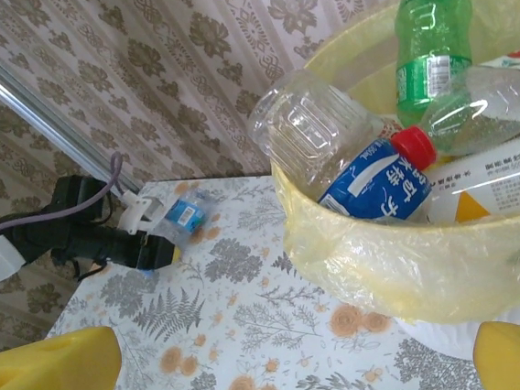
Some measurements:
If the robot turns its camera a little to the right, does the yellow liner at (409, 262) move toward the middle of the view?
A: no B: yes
B

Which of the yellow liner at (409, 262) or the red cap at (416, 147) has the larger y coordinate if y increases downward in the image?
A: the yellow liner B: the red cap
A

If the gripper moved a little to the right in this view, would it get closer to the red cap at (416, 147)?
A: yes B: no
A

